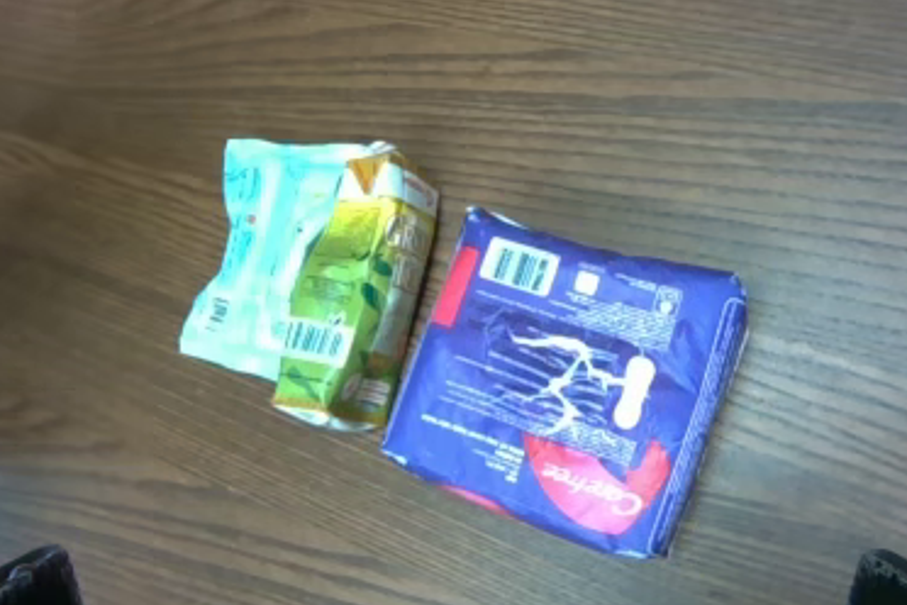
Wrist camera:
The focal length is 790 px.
Question: Do your fingertips sit left of the green packet seen at (359,276)? (yes/no)
Answer: no

Question: one word, left or right: which side of the purple packet seen at (581,340) is the green packet seen at (359,276) on in the picture?
Answer: left

Question: Would a 40cm advance of the gripper push its fingertips past the spot where they're even with the green packet seen at (359,276)? (yes/no)
Answer: yes

